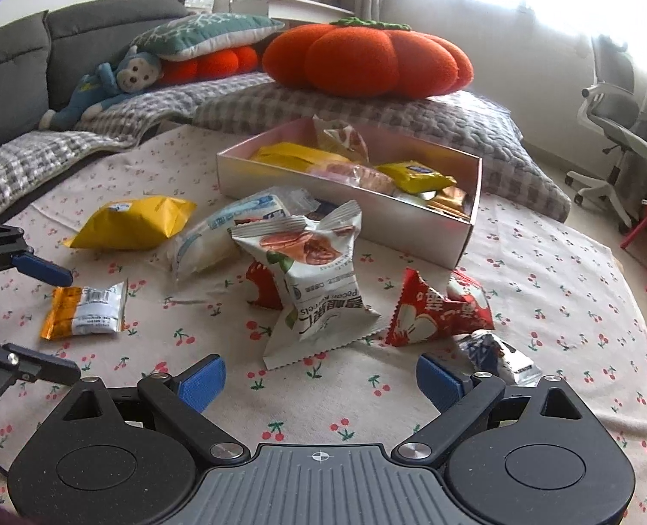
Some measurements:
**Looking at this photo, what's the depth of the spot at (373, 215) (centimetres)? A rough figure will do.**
26 cm or so.

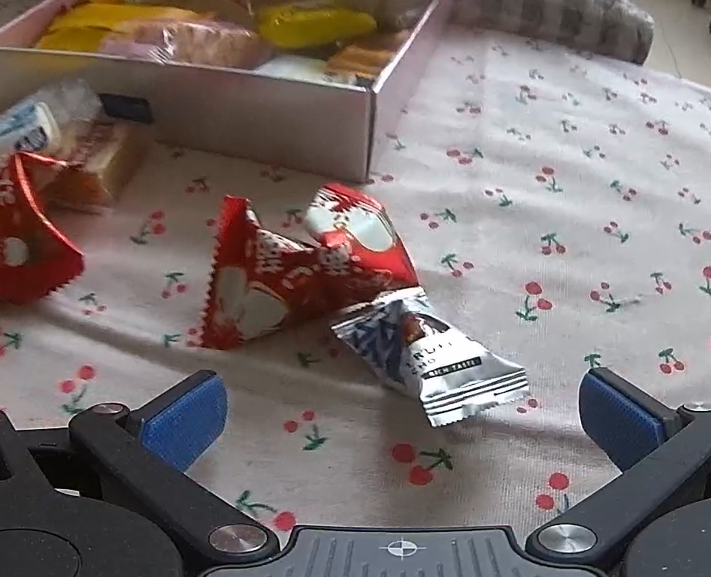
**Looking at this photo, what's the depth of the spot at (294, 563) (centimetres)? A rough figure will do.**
6 cm or so.

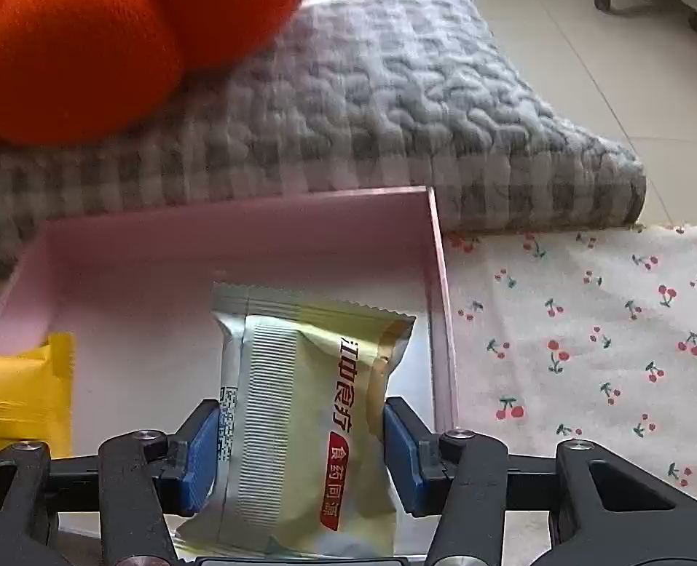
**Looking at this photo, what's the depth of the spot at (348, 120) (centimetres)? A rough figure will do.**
33 cm or so.

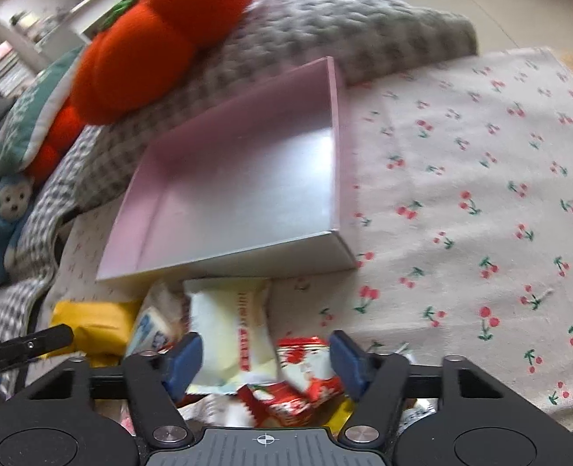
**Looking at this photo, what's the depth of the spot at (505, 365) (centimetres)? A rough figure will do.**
13 cm or so.

